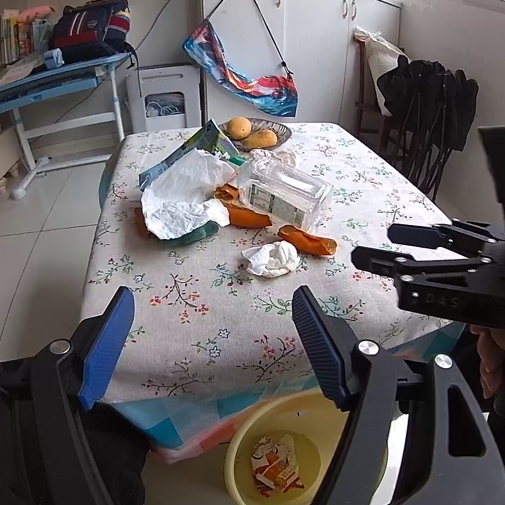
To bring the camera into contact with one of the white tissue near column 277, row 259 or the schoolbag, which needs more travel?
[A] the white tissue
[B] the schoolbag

B

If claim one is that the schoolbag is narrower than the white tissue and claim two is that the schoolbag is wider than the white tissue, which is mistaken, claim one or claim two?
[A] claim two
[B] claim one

B

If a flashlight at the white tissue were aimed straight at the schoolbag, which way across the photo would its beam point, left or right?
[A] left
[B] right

A

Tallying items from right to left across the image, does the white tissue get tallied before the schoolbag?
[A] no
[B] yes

B

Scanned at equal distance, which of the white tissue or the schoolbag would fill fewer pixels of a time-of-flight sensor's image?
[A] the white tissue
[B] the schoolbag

A

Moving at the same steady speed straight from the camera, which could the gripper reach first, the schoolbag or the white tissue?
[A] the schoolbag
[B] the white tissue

B

